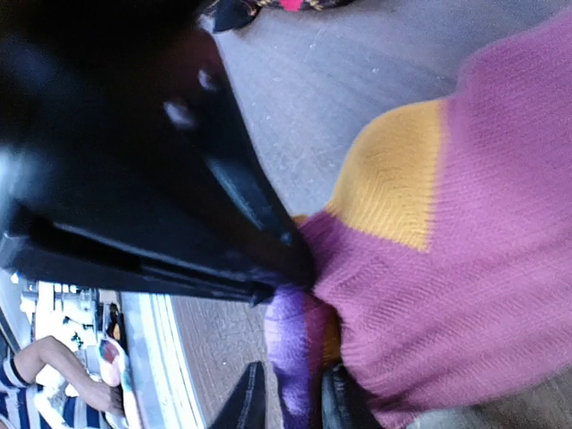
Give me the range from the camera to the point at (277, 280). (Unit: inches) The camera is separated from the point at (277, 280) by 3.0 in.
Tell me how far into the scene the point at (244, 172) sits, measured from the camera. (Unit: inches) Looking through the camera, the point at (244, 172) is about 3.3 in away.
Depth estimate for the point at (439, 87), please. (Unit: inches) Relative to the camera, the point at (439, 87) sits at a depth of 3.1 in.
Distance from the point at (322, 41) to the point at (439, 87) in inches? Between the point at (439, 87) and the point at (322, 41), the distance is 2.7 in.
